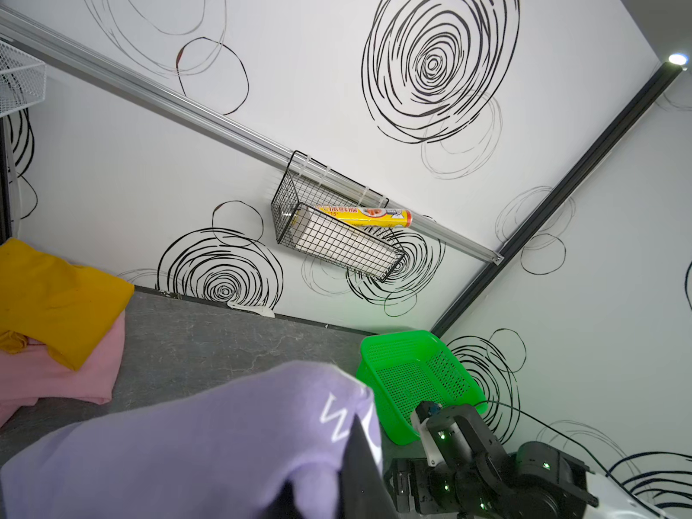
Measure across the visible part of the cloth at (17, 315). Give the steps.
Actual size ≈ 15.6 cm
Edges: (5, 350), (41, 252)
Size in pixels = sqrt((41 - 5)^2 + (350 - 252)^2) = 104 px
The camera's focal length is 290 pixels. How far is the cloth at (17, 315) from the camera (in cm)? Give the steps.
Distance from the camera = focal length * actual size / size in pixels = 290 * 15.6 / 104 = 43.5 cm
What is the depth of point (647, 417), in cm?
58.8
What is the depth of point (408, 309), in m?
1.000
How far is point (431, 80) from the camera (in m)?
0.600
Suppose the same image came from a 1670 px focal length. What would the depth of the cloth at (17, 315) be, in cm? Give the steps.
Distance from the camera = focal length * actual size / size in pixels = 1670 * 15.6 / 104 = 250.5 cm
